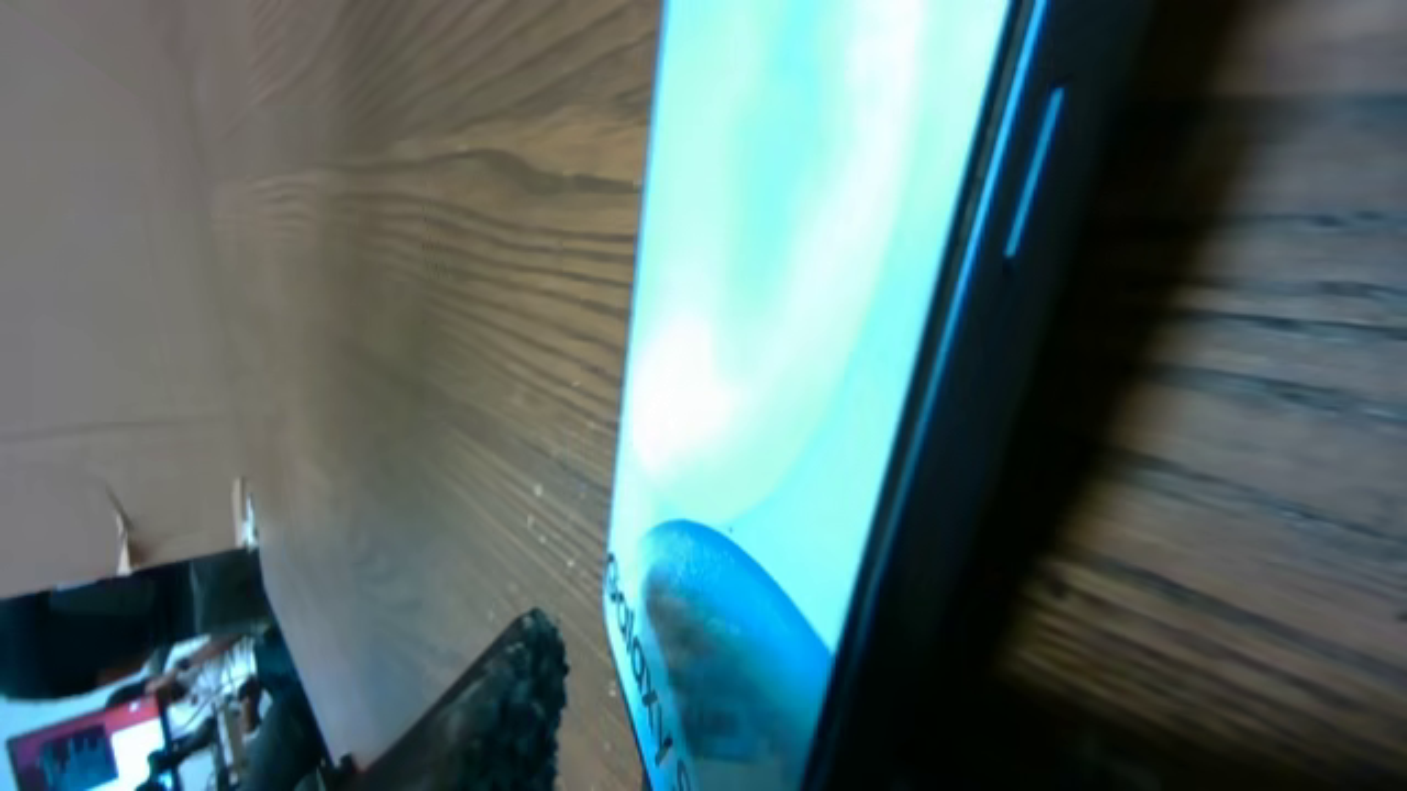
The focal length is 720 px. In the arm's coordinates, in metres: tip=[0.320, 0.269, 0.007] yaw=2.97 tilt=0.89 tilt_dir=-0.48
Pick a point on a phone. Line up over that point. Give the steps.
Phone: pixel (876, 128)
Spot straight below the gripper: (699, 652)
Gap right in the picture: about 0.023 m
Gap up in the picture: about 0.064 m
Picture right, in the arm's axes = (cos(yaw), sin(yaw)) = (cos(2.97), sin(2.97)) = (-0.985, 0.171)
Picture up, in the arm's axes = (-sin(yaw), cos(yaw)) = (-0.171, -0.985)
Move = gap right * picture right + gap up * picture up = 0.023 * (-0.985, 0.171) + 0.064 * (-0.171, -0.985) = (-0.034, -0.059) m
Goal = tip + move = (0.320, 0.269) + (-0.034, -0.059) = (0.286, 0.210) m
Distance to move = sqrt((-0.034)^2 + (-0.059)^2) = 0.068 m
Lined up before the move (within 0.02 m)? 0.068 >= 0.02, so no
